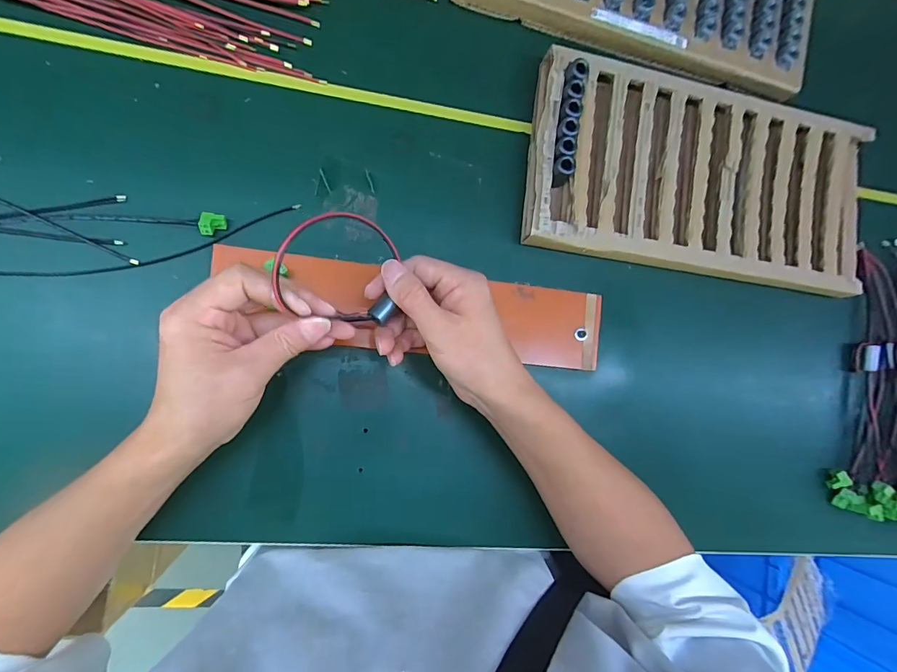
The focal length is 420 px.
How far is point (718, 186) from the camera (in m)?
0.39
